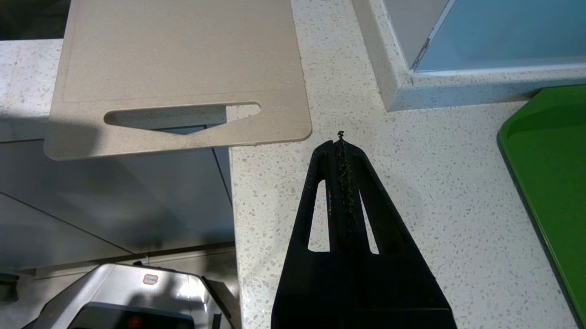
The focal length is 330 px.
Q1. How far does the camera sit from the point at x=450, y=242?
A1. 30.9 centimetres

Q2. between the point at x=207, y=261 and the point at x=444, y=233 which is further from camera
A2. The point at x=207, y=261

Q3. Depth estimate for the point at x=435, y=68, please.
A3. 34.5 centimetres

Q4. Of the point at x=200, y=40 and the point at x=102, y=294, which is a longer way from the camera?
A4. The point at x=102, y=294

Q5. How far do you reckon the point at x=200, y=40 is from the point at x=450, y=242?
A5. 33.4 centimetres

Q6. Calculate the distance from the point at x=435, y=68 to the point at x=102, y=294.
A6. 97.8 centimetres

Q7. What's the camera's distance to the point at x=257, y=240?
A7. 30.0 centimetres

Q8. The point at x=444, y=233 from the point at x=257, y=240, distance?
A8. 17.8 centimetres

